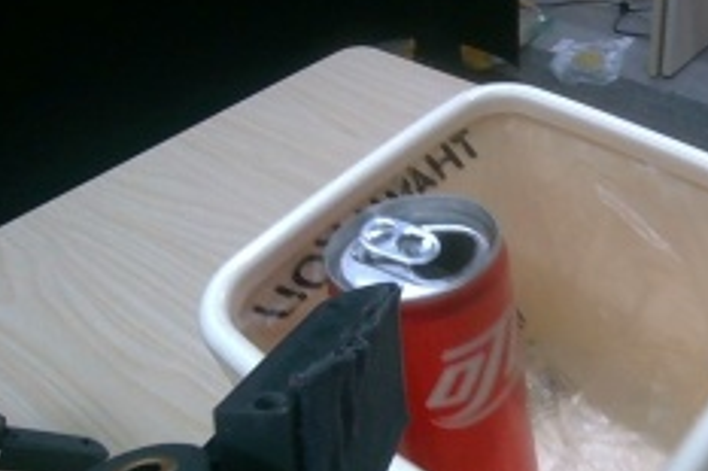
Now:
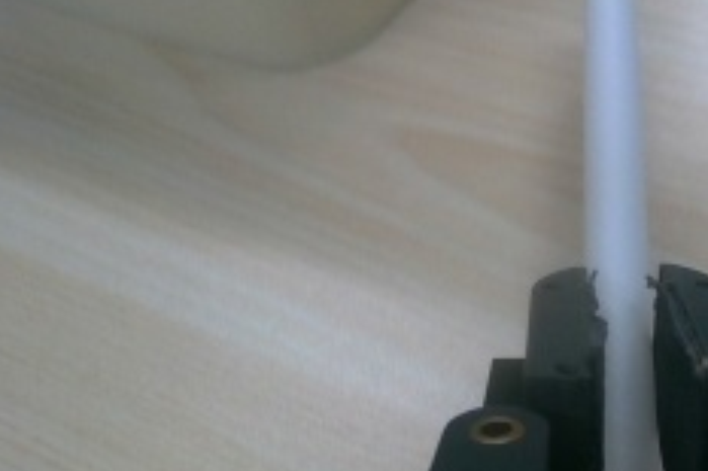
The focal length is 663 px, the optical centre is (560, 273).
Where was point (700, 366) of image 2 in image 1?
on the gripper
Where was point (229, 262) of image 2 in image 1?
out of view
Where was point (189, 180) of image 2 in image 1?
out of view
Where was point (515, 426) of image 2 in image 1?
on the gripper
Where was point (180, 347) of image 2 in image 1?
out of view
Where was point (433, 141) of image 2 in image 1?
out of view
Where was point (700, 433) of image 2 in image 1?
on the gripper
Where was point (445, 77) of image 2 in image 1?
out of view
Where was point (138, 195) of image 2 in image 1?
out of view
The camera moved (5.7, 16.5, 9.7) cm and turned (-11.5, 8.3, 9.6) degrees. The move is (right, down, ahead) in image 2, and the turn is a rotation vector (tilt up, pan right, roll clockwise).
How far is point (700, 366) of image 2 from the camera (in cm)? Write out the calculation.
Match in image 1: it moves with the camera, so can't triangulate
Estimated depth ≈ 7.5 cm
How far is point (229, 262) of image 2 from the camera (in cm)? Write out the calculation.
Match in image 1: out of view, so can't triangulate
Estimated depth ≈ 14.9 cm
